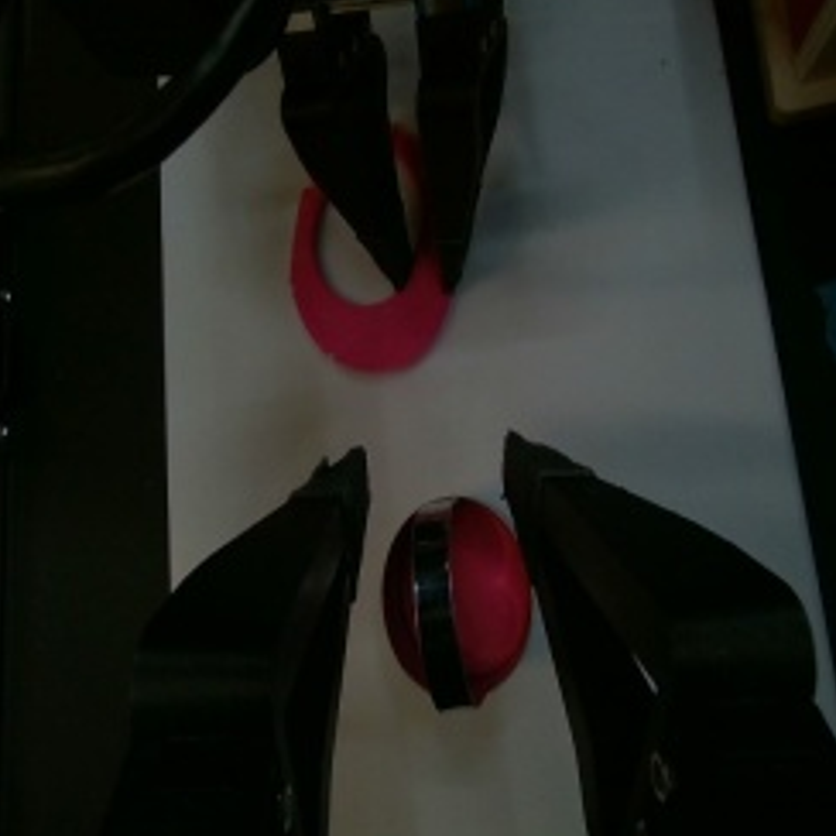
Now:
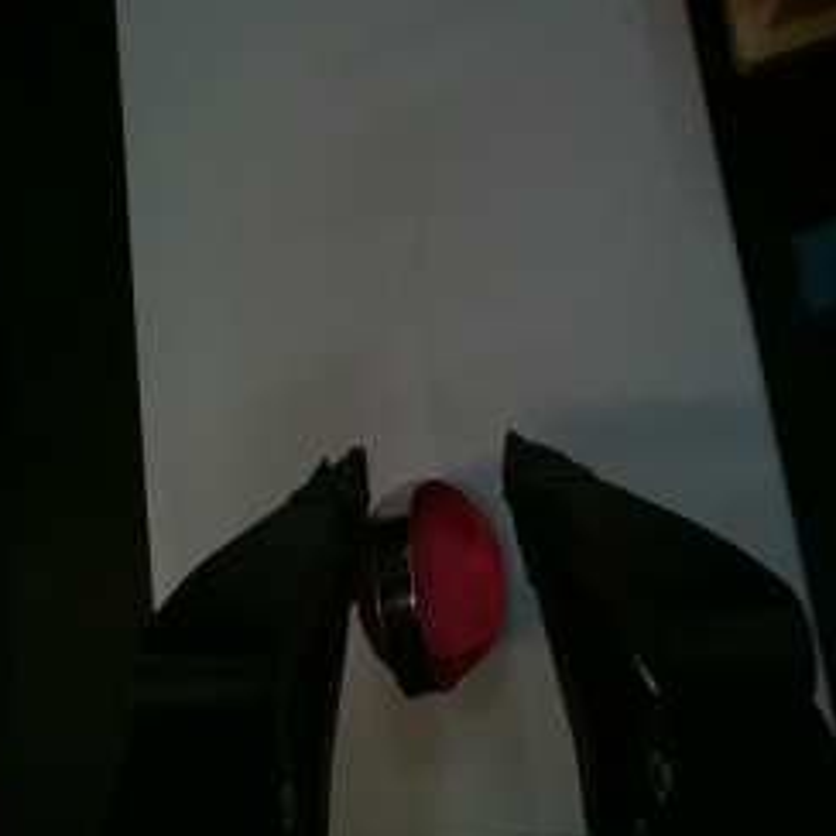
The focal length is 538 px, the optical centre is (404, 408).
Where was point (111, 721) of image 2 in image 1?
[123, 716]
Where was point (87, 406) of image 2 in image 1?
[110, 398]
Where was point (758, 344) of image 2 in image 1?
[784, 386]
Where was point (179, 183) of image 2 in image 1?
[212, 184]
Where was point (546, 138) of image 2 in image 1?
[581, 170]
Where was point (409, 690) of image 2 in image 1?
[440, 704]
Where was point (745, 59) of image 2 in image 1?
[779, 109]
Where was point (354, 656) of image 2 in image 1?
[374, 666]
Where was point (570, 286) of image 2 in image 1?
[601, 316]
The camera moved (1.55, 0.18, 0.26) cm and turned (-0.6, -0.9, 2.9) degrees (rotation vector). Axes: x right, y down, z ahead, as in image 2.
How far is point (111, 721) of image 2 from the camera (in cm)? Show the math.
In image 1: (123, 716)
Lens distortion: small, but non-square pixels can throw off triangulation
Depth ≈ 24.4 cm
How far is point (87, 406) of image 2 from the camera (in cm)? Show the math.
In image 1: (110, 398)
Lens distortion: small
Without the rotation = (110, 398) rotated by (0.6, 0.9, -2.9) degrees = (121, 407)
Disparity in x = 121 − 87 = 34 px
Pixels from centre = 121 − 404 = -283 px
Depth = (focal length × move right − pixels from centre × move ahead) / disparity = (538 × 1.55 − (-283) × 0.26) / 34 = (833.9 − (-73.58)) / 34 = 907.48 / 34 = 26.7 cm
